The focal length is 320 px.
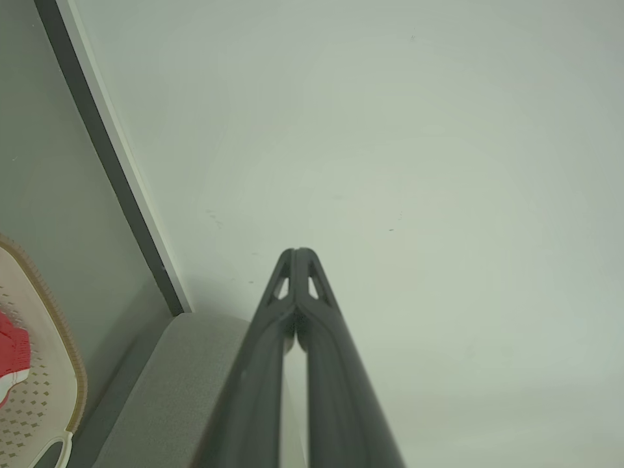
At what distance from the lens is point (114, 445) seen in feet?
1.540

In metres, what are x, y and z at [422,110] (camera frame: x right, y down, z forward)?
(0.194, -0.218, 0.571)

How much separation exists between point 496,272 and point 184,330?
721 mm

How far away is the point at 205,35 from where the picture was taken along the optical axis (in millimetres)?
517

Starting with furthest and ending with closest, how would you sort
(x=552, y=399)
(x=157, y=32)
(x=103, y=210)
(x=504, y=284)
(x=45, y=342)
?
1. (x=552, y=399)
2. (x=504, y=284)
3. (x=103, y=210)
4. (x=157, y=32)
5. (x=45, y=342)

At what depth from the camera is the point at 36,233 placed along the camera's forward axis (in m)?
0.489

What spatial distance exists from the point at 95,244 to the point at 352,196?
0.542 metres

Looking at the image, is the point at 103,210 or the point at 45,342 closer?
the point at 45,342

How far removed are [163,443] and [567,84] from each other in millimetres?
891

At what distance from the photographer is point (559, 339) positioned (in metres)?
0.843

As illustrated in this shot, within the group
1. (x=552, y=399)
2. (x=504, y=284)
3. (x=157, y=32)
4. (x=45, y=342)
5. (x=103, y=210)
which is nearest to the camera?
(x=45, y=342)

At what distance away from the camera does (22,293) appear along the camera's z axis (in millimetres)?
341

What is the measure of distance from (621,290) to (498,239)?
356 millimetres

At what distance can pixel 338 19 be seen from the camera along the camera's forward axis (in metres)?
0.505

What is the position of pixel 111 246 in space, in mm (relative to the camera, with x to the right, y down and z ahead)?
(-441, 26, 662)

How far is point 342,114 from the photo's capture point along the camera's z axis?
58.0 centimetres

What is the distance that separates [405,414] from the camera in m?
1.073

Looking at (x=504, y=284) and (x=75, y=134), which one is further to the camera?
(x=504, y=284)

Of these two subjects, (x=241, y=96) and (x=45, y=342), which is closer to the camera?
(x=45, y=342)

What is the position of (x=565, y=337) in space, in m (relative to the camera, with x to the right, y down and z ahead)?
(0.679, 0.277, 0.840)

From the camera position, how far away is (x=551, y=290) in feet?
2.499

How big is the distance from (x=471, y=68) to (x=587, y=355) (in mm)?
871

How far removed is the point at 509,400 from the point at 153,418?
3.485ft
